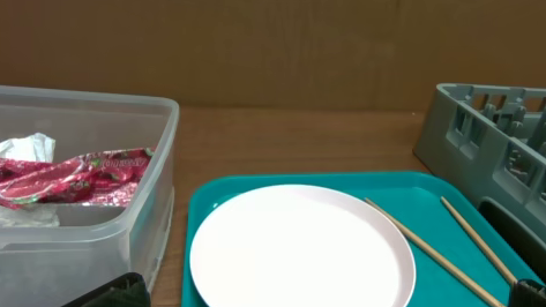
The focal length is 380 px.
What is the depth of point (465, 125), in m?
0.463
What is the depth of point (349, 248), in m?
0.350
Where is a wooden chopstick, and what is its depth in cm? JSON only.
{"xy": [433, 253], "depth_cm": 36.0}
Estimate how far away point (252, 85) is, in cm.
60.1
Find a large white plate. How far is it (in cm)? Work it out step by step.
Position in the image: (304, 269)
Edge pixels: (191, 268), (414, 268)
Size in the image = 414 − 191 = 223 px
Actual size ≈ 18.3 cm
Distance = focal length × actual size ÷ size in the image = 380 × 18.3 ÷ 223 = 31.2 cm
